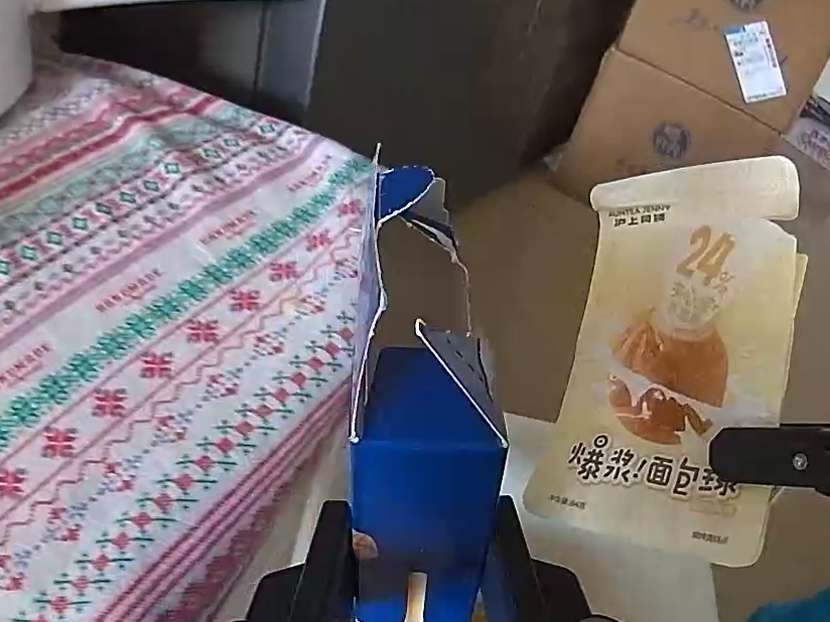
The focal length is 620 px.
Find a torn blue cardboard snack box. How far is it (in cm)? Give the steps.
Position in the image: (429, 425)
Edges: (350, 469), (502, 477)
Size in pixels = sqrt((502 - 350)^2 + (477 - 469)^2) = 152 px
Real size: about 2.4 cm
Distance from the camera = focal length * real size / size in pixels = 620 * 2.4 / 152 = 9.8 cm
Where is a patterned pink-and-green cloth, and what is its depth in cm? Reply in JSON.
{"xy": [99, 369], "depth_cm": 25.3}
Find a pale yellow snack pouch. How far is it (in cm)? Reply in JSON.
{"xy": [687, 247], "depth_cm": 21.4}
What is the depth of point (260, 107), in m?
0.537
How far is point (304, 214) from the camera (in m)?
0.354
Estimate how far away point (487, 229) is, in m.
0.992
